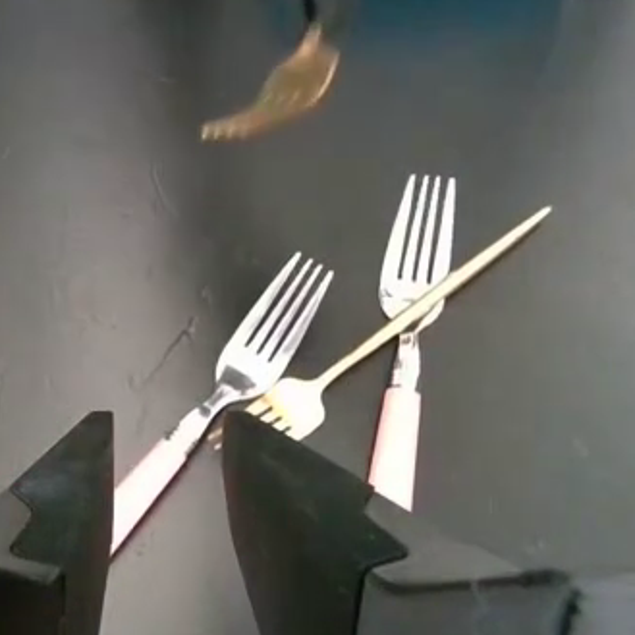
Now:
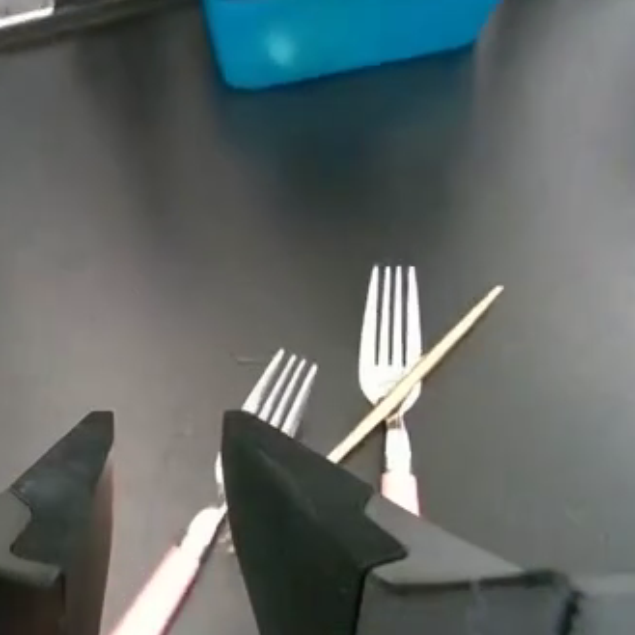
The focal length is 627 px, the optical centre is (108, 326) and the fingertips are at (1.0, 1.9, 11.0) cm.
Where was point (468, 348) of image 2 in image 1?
[502, 268]
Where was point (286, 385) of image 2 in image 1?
[296, 294]
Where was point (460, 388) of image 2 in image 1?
[486, 309]
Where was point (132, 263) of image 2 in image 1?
[155, 149]
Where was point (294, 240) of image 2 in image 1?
[331, 137]
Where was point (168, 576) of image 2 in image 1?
[155, 464]
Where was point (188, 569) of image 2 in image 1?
[176, 461]
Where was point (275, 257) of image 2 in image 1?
[307, 154]
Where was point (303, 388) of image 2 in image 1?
[315, 298]
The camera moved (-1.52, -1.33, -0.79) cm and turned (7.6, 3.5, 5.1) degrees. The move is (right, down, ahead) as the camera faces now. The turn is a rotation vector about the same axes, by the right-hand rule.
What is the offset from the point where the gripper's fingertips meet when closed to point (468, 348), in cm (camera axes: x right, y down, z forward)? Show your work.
Match in image 1: (502, 268)
Lens distortion: small
Without the rotation = (502, 268) rotated by (-7.6, -3.5, -5.1) degrees = (445, 320)
Shift in y = 320 − 348 = -28 px
Pixels from centre = 320 − 326 = -6 px
Depth = (focal length × move down − pixels from centre × move ahead) / shift = (627 × (-1.33) − (-6) × (-0.79)) / (-28) = (-833.91 − 4.74) / (-28) = -838.65 / (-28) = 30.0 cm
Right of the camera ≈ 17.4 cm
Down from the camera ≈ 1.0 cm
From the fingertips = (right, down, depth) − fingertips = (17.4, 1.0, 30.0) − (1.0, 1.9, 11.0) = (16.4, -0.9, 19.0) cm
Between the fingers? no
